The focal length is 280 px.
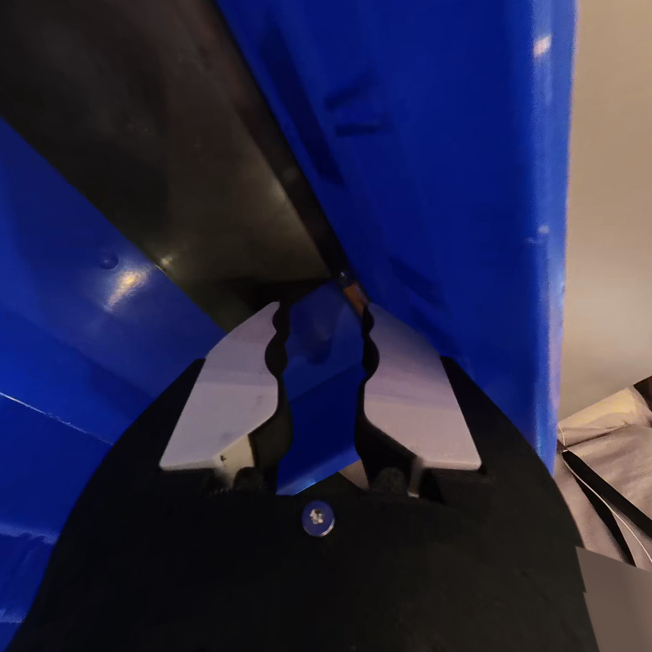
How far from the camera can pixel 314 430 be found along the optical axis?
0.566 ft

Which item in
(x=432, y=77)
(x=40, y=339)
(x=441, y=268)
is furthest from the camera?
(x=40, y=339)

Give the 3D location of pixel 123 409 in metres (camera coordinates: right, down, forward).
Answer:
(-0.117, 0.048, 0.161)

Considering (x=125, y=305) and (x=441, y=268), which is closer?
(x=441, y=268)

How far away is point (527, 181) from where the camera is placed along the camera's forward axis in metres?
0.040

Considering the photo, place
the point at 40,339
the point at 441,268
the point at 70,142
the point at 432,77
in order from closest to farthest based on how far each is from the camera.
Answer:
the point at 432,77, the point at 441,268, the point at 70,142, the point at 40,339

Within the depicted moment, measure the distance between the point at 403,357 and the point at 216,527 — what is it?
6.8 centimetres

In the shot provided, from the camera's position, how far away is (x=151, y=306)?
0.134 meters

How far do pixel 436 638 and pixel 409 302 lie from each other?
8.7 cm

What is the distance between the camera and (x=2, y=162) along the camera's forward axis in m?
0.094

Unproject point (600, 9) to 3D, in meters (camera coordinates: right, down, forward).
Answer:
(0.110, -0.127, 0.110)

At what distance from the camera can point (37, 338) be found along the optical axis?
5.09 inches

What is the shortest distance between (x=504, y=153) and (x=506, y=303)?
0.032m

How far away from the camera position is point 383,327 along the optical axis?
0.108 metres

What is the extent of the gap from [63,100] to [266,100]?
0.065m

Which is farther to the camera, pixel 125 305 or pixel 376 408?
pixel 125 305

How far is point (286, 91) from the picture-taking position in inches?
3.25

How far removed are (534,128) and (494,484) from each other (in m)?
0.064

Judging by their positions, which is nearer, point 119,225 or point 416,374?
point 416,374

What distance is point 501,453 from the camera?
6.5 cm

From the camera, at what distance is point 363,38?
0.047 m

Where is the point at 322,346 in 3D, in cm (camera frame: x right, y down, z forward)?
(-0.2, 1.3, 17.2)
